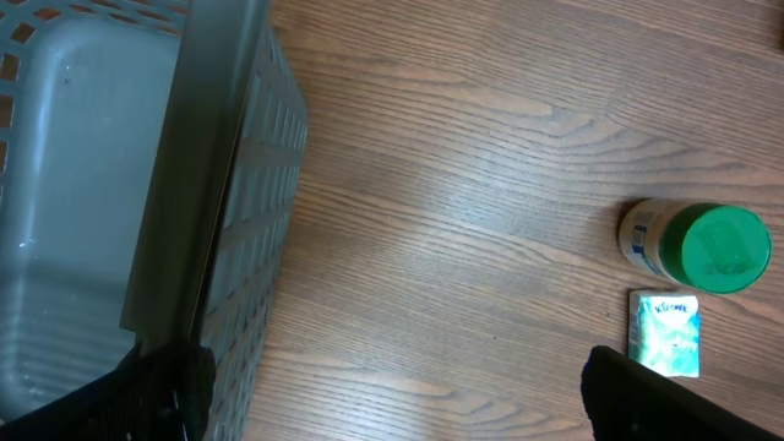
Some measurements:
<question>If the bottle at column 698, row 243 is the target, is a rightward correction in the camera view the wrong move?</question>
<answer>no</answer>
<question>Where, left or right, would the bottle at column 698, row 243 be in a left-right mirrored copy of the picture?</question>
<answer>left</answer>
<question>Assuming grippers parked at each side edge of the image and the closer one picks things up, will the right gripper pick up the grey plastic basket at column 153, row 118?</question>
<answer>no</answer>
